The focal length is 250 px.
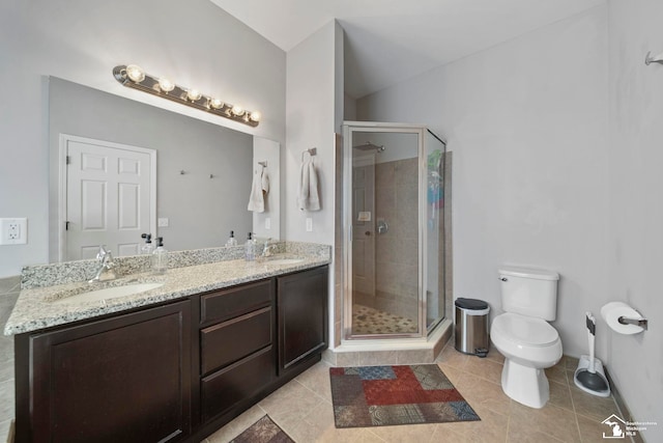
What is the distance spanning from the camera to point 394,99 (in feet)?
10.1

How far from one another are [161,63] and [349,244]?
1.86 metres

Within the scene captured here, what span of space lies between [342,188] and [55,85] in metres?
1.80

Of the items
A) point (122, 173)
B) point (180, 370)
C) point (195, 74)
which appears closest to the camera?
point (180, 370)

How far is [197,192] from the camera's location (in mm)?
1854

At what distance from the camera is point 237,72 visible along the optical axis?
2098 mm

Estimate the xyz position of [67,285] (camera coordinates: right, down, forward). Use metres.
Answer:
(-1.34, 0.33, 1.28)

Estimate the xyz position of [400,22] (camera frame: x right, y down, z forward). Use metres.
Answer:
(0.57, -1.65, 2.09)

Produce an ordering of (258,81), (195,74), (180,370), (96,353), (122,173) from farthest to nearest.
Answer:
(258,81)
(195,74)
(122,173)
(180,370)
(96,353)

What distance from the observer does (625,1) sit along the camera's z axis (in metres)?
1.59

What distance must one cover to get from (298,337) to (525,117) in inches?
104

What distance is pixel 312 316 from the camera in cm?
196

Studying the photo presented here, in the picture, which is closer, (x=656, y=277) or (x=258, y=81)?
(x=656, y=277)

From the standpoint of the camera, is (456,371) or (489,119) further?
(489,119)

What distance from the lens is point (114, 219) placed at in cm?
148

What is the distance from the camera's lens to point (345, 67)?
2748 millimetres

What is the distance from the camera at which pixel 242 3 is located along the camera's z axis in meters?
1.91

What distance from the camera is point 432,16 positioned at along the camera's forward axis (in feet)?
6.63

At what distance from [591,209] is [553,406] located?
57.1 inches

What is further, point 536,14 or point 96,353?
point 536,14

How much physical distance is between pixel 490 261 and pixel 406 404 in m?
1.49

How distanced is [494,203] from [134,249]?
287 centimetres

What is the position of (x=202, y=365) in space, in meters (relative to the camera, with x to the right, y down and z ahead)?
(-0.68, 0.76, 1.32)
